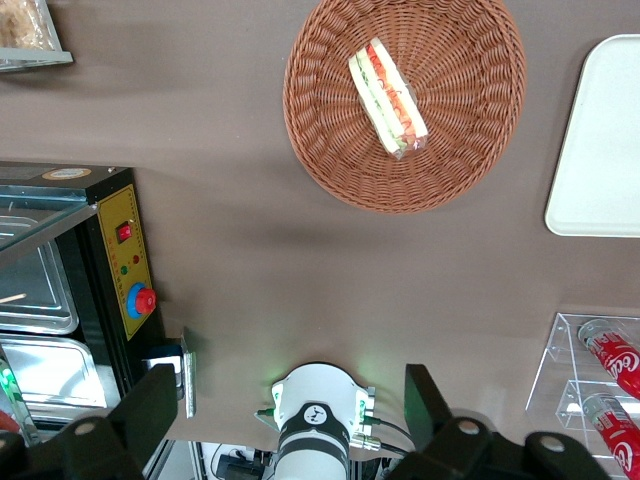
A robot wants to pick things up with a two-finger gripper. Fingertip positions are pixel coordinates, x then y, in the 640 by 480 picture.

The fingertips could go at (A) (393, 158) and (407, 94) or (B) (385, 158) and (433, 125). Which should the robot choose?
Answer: B

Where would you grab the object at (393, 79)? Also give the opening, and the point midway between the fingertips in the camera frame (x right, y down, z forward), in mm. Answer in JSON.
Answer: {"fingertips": [[373, 144], [428, 108]], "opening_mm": 73, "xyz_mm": [89, -136, 445]}

